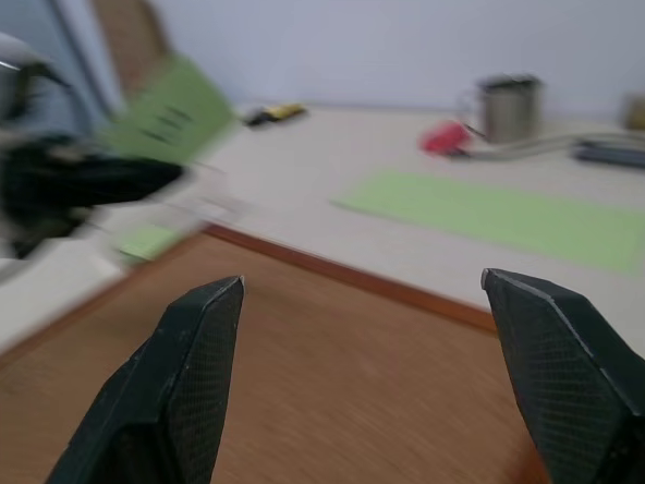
### What's the distance from my viewpoint to the point at column 71, row 212?
26.7 cm

### Find the depth of the point at column 385, row 409.
24.4 cm

### What is the direct line distance between the point at column 56, row 358 and the point at column 547, row 359?
37.5 cm

### How far off is the point at column 180, row 181 from whoever took this picture?
27.1 cm

